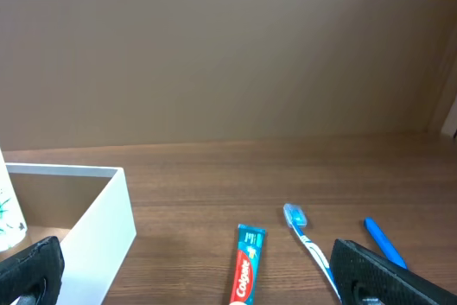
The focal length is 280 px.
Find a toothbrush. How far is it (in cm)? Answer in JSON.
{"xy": [295, 218], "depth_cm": 37.2}
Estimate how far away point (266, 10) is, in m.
0.514
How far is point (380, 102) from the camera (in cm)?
60.3
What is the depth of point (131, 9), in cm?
50.8
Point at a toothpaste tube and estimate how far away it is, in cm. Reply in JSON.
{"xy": [251, 234], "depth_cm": 34.8}
